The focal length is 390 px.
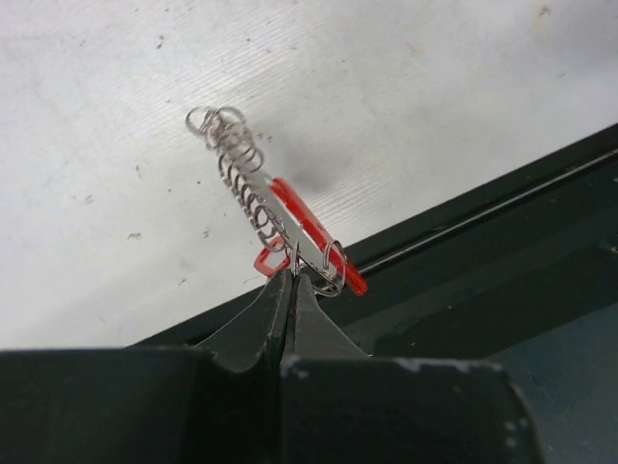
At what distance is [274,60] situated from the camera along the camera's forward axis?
30.2 centimetres

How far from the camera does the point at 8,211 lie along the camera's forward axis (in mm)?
333

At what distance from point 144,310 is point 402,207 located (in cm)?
25.6

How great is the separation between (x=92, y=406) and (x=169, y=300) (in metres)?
0.35

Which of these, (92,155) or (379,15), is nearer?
(379,15)

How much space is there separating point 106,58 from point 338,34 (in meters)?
0.18

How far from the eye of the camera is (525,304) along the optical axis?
37.0 cm

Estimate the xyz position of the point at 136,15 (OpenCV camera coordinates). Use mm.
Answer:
(-130, -163, 290)

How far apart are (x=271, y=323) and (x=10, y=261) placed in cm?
36.6

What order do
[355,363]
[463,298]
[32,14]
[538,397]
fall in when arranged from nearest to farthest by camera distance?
[355,363] < [32,14] < [463,298] < [538,397]

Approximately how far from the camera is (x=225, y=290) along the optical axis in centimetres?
35.9

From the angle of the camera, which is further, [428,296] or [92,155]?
[428,296]

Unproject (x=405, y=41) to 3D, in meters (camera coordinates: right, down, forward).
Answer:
(0.074, -0.147, 0.300)

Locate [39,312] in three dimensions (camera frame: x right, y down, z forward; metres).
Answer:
(-0.256, 0.077, 0.362)

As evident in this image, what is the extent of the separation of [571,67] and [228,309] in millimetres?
355

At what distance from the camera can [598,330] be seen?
1.249 feet

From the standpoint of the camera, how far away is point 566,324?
37.8 centimetres

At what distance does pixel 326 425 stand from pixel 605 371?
1.611 ft

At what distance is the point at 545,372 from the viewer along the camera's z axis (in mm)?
394

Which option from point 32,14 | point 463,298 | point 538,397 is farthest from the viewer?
point 538,397

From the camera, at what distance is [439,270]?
358mm

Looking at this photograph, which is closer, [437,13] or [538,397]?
[437,13]

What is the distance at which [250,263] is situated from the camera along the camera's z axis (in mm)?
351
